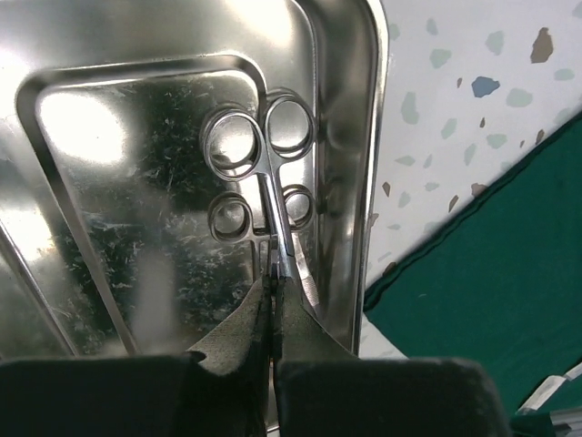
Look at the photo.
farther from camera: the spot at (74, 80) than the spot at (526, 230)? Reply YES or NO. NO
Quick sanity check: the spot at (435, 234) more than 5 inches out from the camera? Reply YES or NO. YES
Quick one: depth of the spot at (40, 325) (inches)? 6.9
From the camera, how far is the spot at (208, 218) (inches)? 6.9
